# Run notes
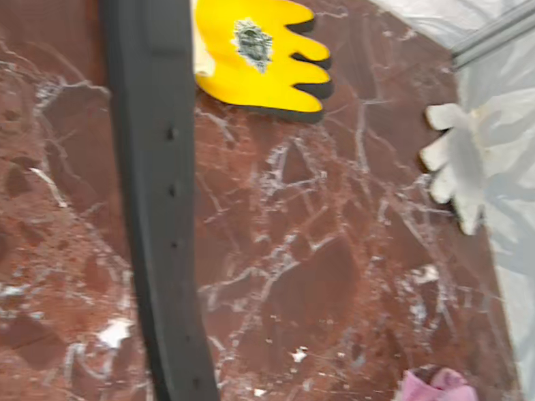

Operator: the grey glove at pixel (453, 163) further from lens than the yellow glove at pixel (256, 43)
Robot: yes
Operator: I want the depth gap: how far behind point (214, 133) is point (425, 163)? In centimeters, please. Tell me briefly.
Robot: 22.5 cm.
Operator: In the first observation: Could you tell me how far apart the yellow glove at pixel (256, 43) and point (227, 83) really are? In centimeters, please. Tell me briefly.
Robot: About 5.3 cm.
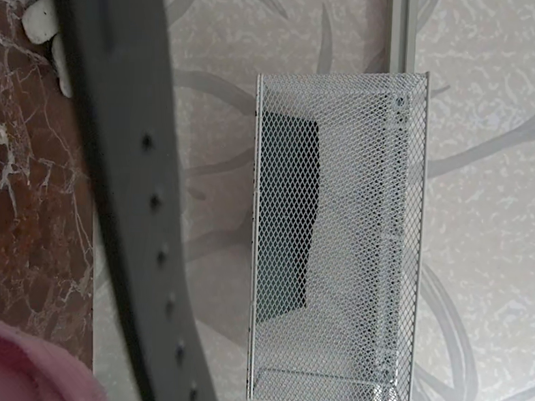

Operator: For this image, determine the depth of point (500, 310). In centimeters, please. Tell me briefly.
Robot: 60.2 cm.
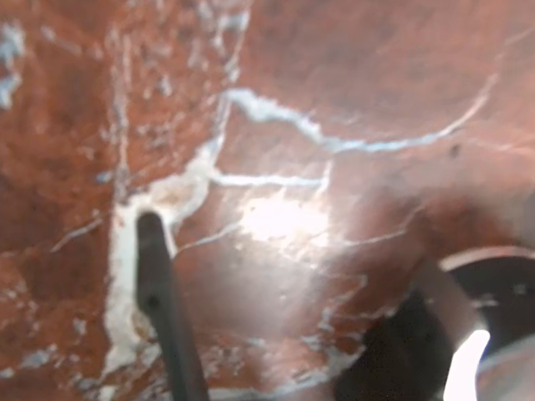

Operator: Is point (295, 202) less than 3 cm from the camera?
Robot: no
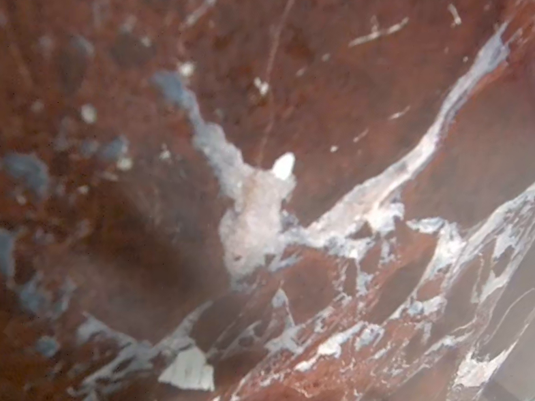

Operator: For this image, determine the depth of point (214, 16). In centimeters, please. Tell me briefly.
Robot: 6.3 cm, roughly.
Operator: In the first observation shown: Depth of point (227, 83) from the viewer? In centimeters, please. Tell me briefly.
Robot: Maybe 36.3 cm.
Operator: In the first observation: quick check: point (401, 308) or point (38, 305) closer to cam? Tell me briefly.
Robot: Point (38, 305), it seems.
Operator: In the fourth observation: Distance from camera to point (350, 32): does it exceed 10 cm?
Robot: no
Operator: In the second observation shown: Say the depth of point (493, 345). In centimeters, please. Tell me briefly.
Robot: 60.3 cm or so.
